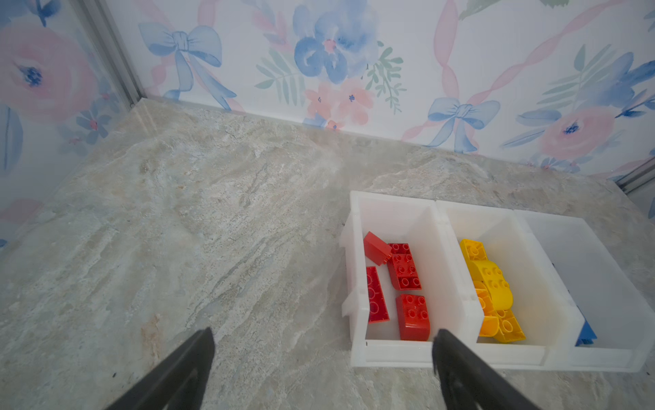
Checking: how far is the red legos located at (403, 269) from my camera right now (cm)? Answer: Around 31.1cm.
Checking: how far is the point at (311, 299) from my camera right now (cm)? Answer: Around 29.5cm.
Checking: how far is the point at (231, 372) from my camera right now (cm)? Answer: Around 24.0cm.
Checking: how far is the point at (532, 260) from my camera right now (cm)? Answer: Around 28.2cm.
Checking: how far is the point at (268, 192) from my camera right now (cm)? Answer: Around 38.0cm.
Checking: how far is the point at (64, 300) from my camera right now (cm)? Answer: Around 25.3cm.
